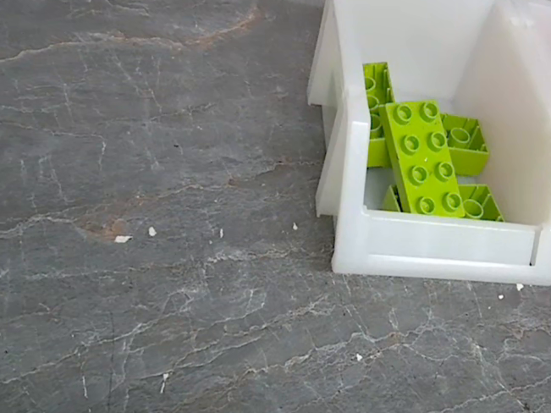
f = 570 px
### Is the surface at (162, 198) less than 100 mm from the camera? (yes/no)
no

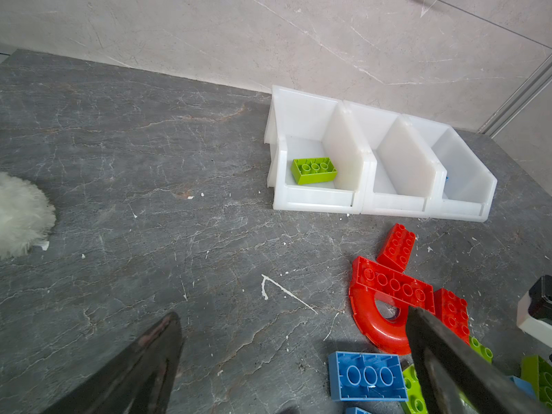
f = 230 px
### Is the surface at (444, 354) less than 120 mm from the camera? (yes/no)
yes

